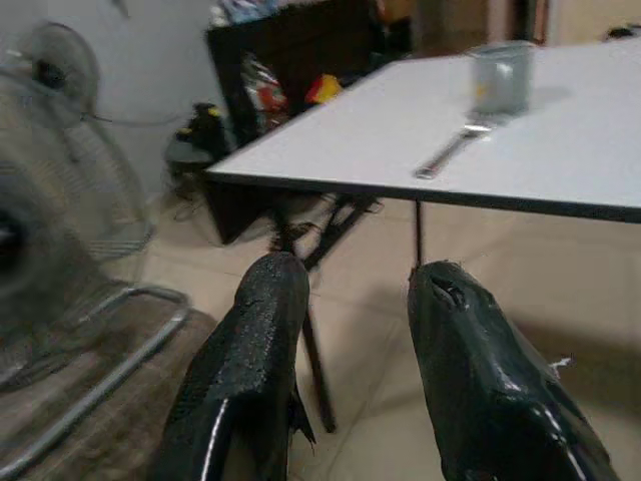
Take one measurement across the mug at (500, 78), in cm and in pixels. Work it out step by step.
Physical size ~ 7.2 cm
Opposite edges: (474, 78), (530, 78)
Apparent size = 530 - 474 = 56 px
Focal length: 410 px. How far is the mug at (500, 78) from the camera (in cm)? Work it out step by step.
Depth = focal length * physical size / apparent size = 410 * 7.2 / 56 = 52.7 cm
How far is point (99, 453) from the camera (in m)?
0.579
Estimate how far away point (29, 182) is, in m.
0.533
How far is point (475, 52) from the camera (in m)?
0.567
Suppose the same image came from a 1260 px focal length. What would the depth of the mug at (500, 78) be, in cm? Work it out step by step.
Depth = focal length * physical size / apparent size = 1260 * 7.2 / 56 = 162.0 cm
